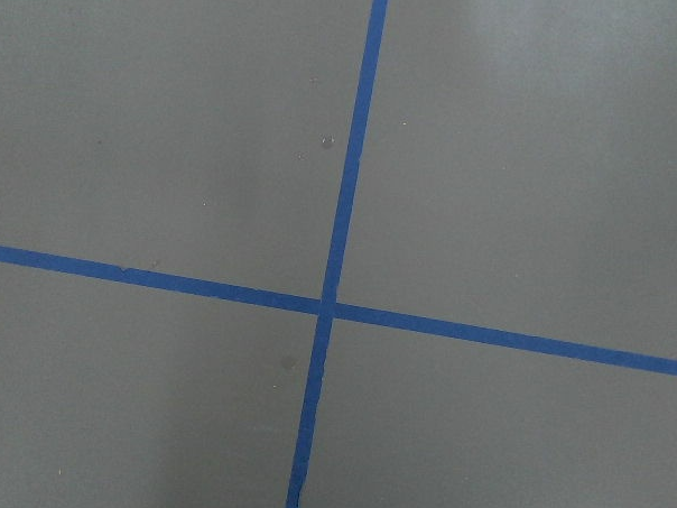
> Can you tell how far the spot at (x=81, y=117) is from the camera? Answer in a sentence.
The range from the camera to the spot at (x=81, y=117) is 0.342 m.
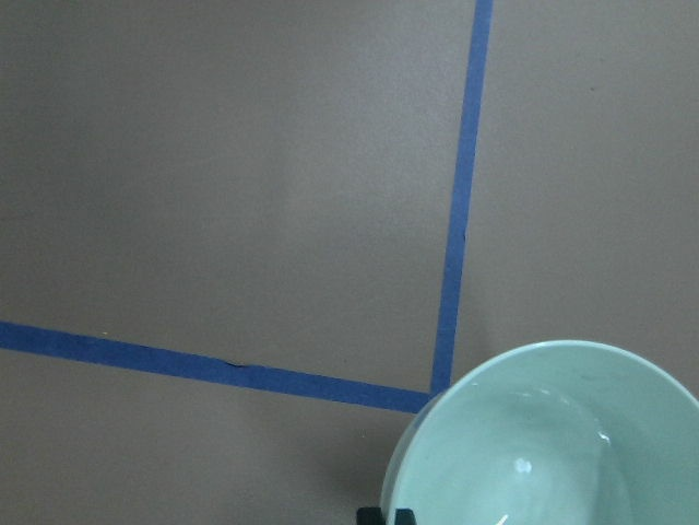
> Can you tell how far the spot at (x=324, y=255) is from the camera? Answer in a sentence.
The range from the camera to the spot at (x=324, y=255) is 0.231 m.
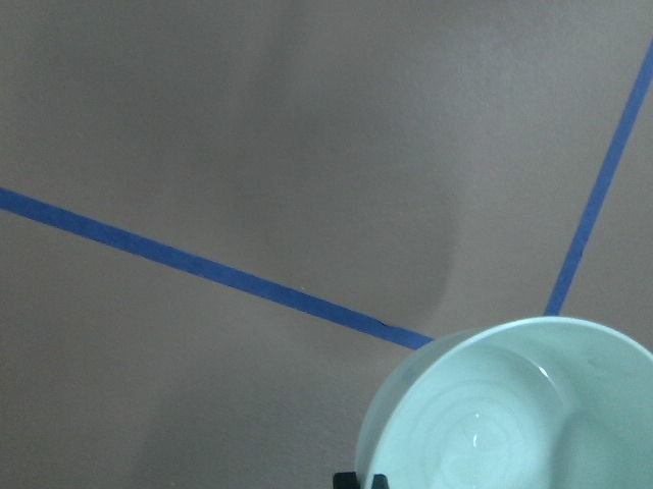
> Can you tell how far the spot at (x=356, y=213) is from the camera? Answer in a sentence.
The range from the camera to the spot at (x=356, y=213) is 0.257 m.
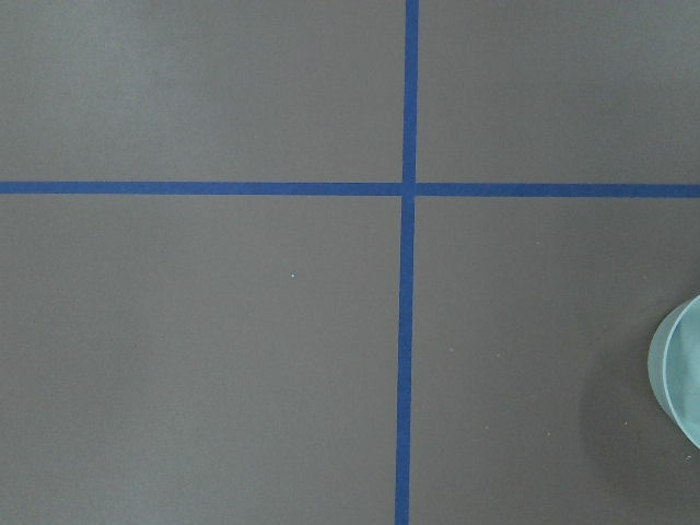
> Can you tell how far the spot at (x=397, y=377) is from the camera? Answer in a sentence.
The range from the camera to the spot at (x=397, y=377) is 0.376 m.
